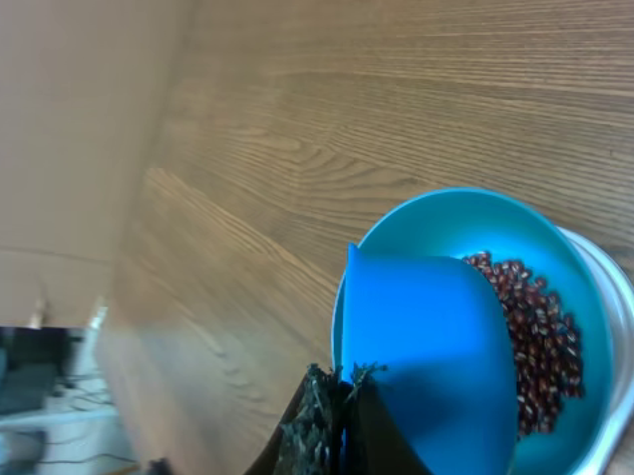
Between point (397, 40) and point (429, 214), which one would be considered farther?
point (397, 40)

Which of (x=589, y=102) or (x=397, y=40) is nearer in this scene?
(x=589, y=102)

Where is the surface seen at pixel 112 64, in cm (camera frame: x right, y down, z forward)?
(-37.2, -31.7, 81.7)

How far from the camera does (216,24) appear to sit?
2.519 feet

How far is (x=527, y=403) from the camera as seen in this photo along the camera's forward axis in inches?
9.34

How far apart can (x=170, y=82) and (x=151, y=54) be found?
5.9 cm

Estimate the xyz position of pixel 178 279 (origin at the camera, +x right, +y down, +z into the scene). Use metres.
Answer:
(-0.217, 0.066, 0.701)

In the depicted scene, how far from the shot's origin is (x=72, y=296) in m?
0.917

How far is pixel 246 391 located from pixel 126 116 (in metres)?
0.610

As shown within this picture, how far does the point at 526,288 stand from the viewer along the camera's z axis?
249 millimetres

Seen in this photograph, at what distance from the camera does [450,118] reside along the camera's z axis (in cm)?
36.7

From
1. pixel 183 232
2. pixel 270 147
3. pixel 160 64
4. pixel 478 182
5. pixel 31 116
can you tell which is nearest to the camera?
pixel 478 182

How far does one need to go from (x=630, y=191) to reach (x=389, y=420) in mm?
270

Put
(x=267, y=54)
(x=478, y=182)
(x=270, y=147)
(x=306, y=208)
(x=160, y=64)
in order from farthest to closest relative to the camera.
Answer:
(x=160, y=64) > (x=267, y=54) > (x=270, y=147) > (x=306, y=208) > (x=478, y=182)

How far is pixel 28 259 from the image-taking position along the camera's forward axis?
2.792 ft

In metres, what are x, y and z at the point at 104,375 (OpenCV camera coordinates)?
(-0.407, 0.267, 0.865)

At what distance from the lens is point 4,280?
2.757ft

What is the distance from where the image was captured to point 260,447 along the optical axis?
481 mm

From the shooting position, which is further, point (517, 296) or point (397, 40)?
point (397, 40)

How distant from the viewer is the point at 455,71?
1.222 feet

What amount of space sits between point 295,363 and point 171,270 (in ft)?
1.142

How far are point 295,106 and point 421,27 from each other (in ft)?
0.615

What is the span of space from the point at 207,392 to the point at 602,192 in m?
0.510
